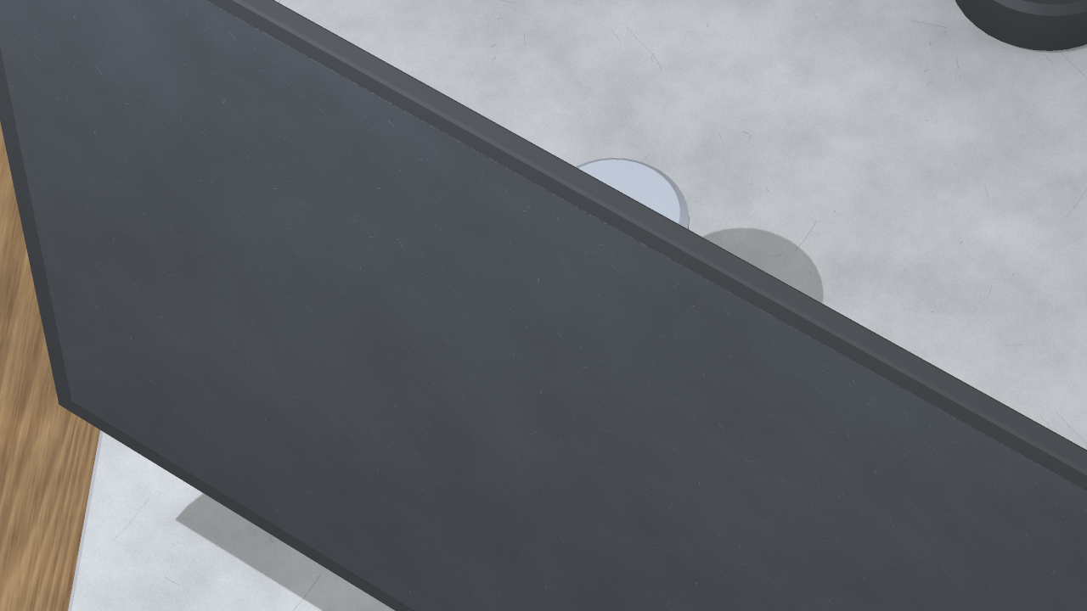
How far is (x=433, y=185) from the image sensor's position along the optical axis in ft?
4.268

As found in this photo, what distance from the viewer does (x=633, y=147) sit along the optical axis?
1883mm

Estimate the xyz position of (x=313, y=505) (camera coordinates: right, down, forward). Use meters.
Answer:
(-0.092, 0.080, 1.543)

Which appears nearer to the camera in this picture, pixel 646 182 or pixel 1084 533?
pixel 1084 533

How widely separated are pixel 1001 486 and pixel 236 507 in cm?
46.3

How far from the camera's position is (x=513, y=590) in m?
1.487

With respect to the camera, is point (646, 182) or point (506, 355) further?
point (646, 182)

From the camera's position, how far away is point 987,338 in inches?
71.50

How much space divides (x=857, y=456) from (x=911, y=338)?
56.4 cm

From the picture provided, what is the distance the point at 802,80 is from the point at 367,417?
1.681ft

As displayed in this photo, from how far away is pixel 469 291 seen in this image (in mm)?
1338

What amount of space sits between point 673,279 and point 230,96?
0.620ft

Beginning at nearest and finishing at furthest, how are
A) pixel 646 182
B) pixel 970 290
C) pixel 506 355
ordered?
pixel 506 355 → pixel 646 182 → pixel 970 290

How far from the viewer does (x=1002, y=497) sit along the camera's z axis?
122.1 centimetres

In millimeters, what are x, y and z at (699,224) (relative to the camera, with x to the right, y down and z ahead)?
(75, -39, 1856)

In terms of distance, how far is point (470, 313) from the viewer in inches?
53.13

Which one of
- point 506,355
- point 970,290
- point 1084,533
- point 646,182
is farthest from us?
point 970,290

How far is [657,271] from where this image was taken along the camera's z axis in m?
1.251

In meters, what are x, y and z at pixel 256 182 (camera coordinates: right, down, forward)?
(-0.102, -0.044, 1.377)

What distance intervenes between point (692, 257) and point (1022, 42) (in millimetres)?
709

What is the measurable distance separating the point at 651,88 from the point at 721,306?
670 mm

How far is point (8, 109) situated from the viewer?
4.785 ft
